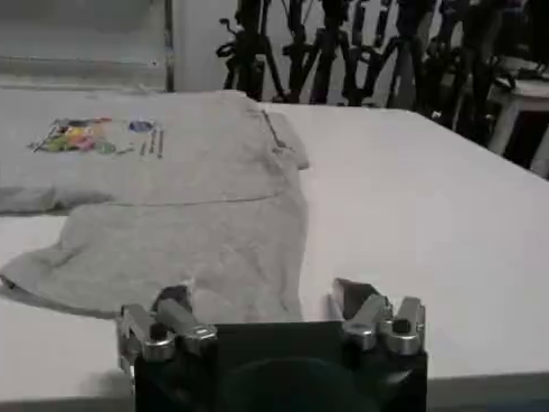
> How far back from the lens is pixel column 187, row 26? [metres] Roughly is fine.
Roughly 1.43 metres
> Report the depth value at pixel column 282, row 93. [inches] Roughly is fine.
Roughly 48 inches
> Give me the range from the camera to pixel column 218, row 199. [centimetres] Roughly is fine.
Roughly 33 centimetres
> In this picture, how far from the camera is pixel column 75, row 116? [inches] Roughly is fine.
Roughly 20 inches
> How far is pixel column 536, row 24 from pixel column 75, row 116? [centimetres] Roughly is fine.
Roughly 162 centimetres
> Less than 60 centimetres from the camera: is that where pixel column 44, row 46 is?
No
